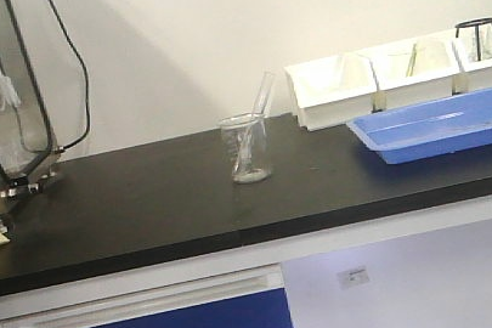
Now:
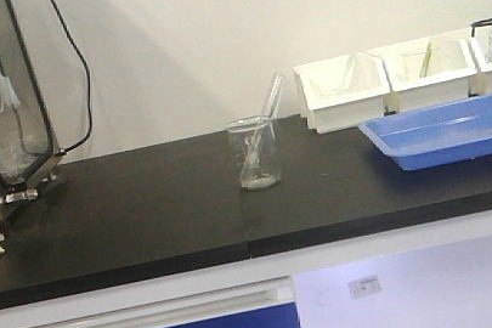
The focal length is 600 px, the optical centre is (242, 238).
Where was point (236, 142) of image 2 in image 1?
[228, 138]
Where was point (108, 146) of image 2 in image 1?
[106, 144]
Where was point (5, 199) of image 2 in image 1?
[8, 193]
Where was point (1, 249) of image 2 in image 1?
[6, 239]
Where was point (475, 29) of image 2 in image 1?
[459, 30]
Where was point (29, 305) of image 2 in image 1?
[33, 291]
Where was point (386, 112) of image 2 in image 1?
[374, 110]
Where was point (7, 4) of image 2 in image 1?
[8, 6]
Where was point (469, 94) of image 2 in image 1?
[452, 92]
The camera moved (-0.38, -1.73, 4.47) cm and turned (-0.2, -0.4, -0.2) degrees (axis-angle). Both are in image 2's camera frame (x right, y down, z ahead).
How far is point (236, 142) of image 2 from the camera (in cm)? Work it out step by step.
Same point in image 1: (228, 138)
Lens distortion: small
Without the rotation = (228, 138) rotated by (0.2, 0.4, 0.2) degrees = (233, 136)
Parallax in y = 136 − 142 = -6 px, too small to triangulate
Depth by eye ≈ 91.5 cm
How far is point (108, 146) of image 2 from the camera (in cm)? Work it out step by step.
Same point in image 1: (106, 144)
Lens distortion: small
Without the rotation = (106, 144) rotated by (0.2, 0.4, 0.2) degrees = (111, 142)
Parallax in y = 142 − 146 = -4 px, too small to triangulate
Depth by eye ≈ 145.6 cm
